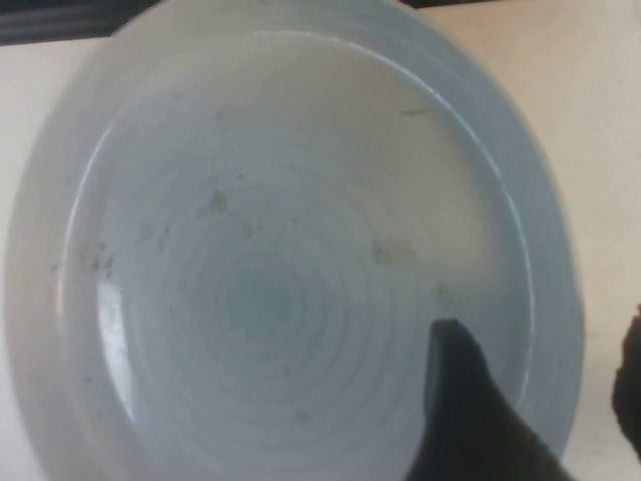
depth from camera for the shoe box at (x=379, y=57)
The camera can't see the shoe box from here.
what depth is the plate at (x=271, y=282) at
19.9 centimetres.
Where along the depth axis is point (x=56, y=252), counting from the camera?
24.2 centimetres.
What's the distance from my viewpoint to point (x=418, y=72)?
Looks like 17.6 centimetres.
